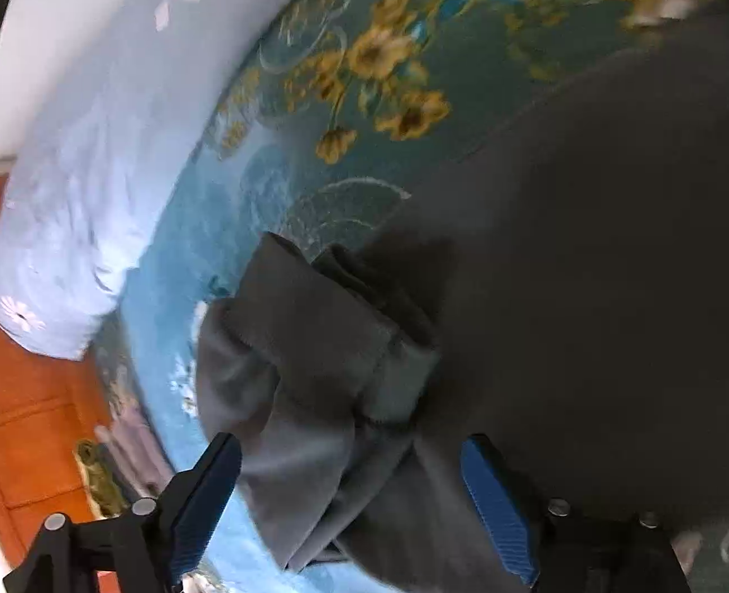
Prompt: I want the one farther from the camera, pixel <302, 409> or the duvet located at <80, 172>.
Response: The duvet located at <80, 172>

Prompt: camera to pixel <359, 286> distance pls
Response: 0.155 metres

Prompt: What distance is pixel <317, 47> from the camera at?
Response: 0.207 metres

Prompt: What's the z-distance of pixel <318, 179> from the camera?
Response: 0.218 metres

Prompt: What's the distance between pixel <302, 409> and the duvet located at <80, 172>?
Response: 0.489 metres

